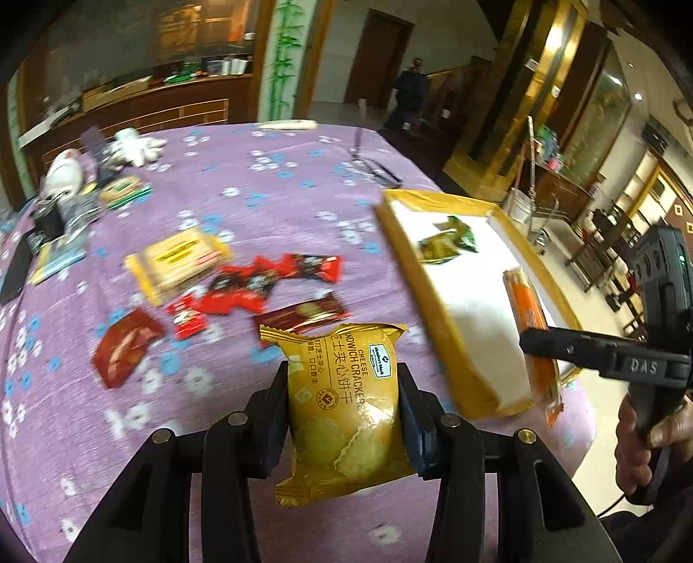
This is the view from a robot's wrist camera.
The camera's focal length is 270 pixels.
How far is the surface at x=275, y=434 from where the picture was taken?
3.1 inches
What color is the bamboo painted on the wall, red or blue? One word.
Green
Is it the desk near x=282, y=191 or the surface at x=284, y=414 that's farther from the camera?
The desk near x=282, y=191
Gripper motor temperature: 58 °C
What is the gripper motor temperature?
58 °C
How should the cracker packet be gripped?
Gently, to avoid crushing it
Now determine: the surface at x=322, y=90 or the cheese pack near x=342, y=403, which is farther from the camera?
The surface at x=322, y=90
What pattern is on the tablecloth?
White and blue flowers
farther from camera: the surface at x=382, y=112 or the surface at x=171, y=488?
The surface at x=382, y=112
